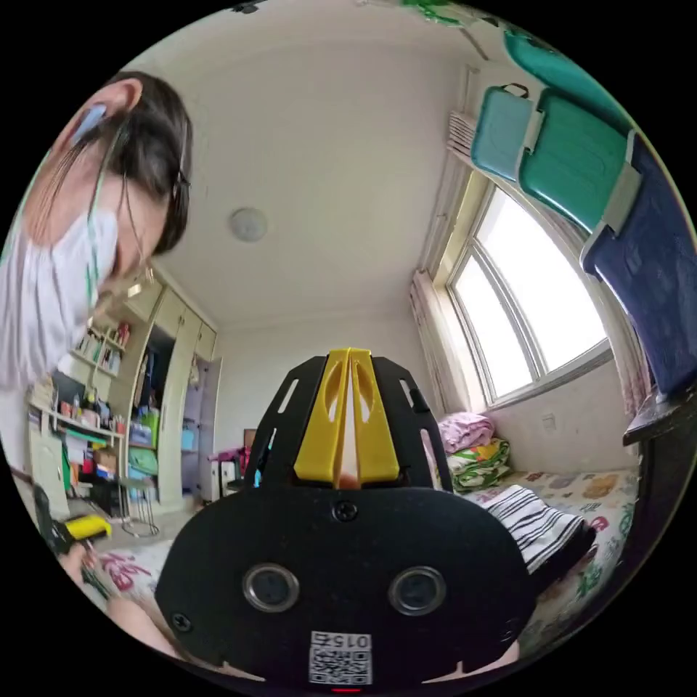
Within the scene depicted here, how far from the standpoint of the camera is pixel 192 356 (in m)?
4.048

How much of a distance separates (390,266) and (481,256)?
1925mm

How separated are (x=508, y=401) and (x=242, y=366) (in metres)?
5.294

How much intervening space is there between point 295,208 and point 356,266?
172.4 cm

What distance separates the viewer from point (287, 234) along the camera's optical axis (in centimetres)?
325.0

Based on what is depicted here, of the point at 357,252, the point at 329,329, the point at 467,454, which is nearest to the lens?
the point at 467,454

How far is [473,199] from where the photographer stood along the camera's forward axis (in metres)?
2.469

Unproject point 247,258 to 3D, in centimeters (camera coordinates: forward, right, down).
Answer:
(350.5, -199.5, -187.7)

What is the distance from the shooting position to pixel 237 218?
276.3 cm

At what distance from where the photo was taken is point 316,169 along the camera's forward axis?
231.8cm

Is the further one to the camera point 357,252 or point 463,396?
point 357,252

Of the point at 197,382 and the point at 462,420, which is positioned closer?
the point at 462,420

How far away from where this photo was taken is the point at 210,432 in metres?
3.835

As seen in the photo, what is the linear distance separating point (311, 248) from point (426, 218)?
227.4 cm

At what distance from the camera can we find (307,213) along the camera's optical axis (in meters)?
2.965

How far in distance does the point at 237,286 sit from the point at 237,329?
159.4 cm

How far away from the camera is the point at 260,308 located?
4.731 meters

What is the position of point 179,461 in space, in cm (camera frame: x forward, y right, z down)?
(301.7, -349.5, 220.8)

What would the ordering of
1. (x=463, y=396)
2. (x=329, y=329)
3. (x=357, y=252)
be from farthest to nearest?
(x=329, y=329) > (x=357, y=252) > (x=463, y=396)

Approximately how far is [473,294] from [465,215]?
4.734 ft

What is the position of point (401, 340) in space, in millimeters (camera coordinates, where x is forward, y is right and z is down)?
(4832, 1240, -329)

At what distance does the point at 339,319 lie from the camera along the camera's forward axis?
5231 mm
